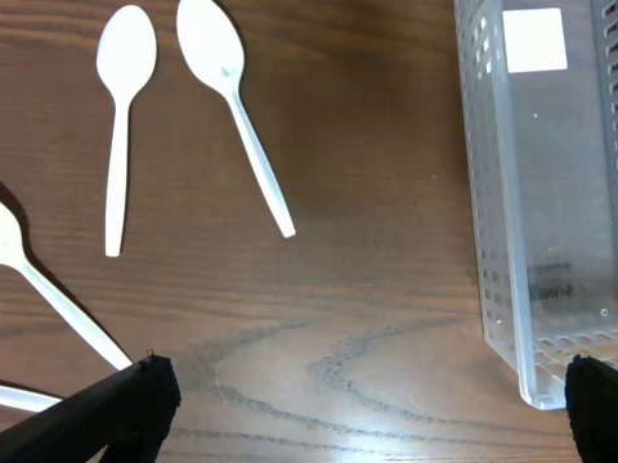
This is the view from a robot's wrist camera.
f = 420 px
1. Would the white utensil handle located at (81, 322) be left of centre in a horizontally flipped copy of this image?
no
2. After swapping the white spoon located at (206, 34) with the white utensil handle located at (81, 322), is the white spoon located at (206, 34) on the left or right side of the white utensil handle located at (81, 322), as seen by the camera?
left
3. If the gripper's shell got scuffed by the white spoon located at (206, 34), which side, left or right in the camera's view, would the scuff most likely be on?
left
